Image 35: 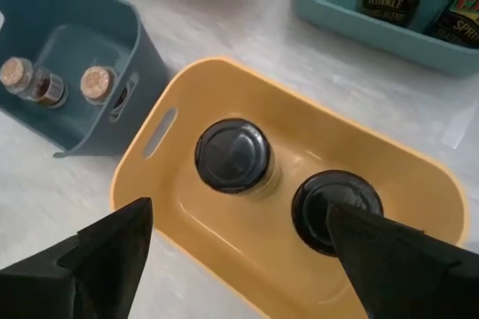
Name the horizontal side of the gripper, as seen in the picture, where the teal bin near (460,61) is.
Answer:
right
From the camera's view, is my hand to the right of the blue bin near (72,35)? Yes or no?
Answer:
Yes.
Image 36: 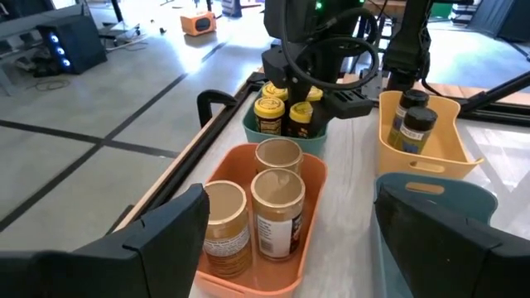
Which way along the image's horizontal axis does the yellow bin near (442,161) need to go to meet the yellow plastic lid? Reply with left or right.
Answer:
left
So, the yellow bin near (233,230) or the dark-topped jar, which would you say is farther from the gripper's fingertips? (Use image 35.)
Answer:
yellow bin
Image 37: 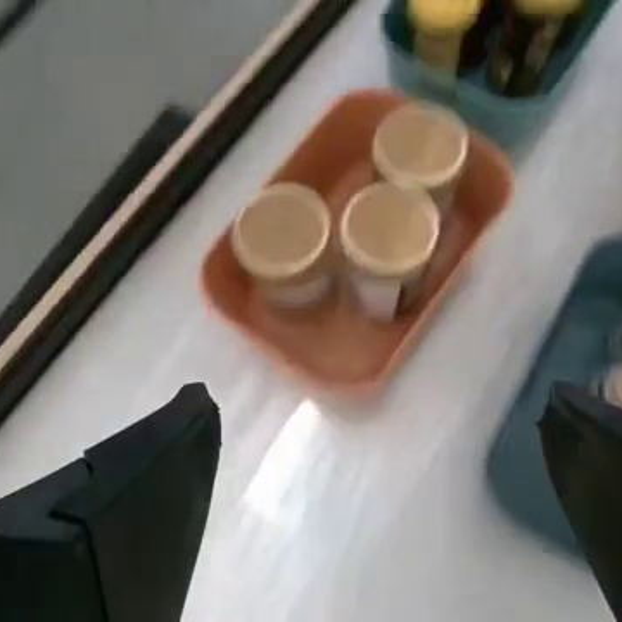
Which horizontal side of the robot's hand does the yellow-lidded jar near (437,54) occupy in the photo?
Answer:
right
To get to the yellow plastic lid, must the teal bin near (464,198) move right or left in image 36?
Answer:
left
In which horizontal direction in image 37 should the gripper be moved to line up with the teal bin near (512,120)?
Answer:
right
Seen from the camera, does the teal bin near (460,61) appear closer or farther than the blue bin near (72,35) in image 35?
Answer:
closer
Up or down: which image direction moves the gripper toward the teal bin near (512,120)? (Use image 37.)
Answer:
up
